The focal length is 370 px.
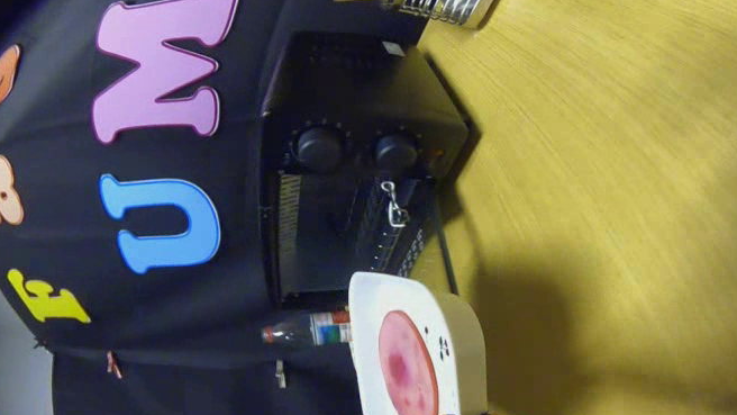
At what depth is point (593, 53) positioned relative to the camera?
0.196 metres

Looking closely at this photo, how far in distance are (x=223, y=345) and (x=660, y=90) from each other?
51.99 inches

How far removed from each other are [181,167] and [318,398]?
3.068 ft

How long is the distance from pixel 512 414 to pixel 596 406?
11.3cm

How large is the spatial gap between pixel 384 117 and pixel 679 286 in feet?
0.825

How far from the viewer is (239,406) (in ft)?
3.440

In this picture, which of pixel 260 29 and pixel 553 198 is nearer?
pixel 553 198

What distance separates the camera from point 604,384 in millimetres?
173

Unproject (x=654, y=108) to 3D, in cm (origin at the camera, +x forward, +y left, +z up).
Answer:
(15.3, -14.9, 7.3)

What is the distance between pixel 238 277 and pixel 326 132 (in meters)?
0.793

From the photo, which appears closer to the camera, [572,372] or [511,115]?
[572,372]

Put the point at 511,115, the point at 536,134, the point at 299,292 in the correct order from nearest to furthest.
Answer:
the point at 536,134, the point at 511,115, the point at 299,292

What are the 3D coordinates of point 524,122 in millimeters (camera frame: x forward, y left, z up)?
(271, -118, 83)

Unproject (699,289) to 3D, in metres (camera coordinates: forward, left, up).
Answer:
(0.122, -0.159, -0.040)

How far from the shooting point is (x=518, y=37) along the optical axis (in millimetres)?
280

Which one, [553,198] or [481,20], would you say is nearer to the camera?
[553,198]

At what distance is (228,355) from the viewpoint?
1.109 metres

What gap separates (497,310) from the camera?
0.298 metres

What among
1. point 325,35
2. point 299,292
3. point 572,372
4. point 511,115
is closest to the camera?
point 572,372

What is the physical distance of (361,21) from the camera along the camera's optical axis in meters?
0.581

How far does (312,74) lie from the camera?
33.3 centimetres

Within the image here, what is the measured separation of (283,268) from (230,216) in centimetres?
43.9

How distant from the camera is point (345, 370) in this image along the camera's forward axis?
1168 mm
